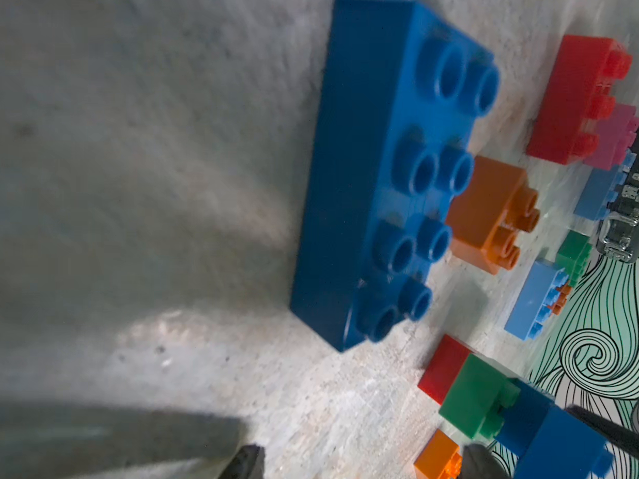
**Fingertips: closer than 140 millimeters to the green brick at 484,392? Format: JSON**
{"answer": true}

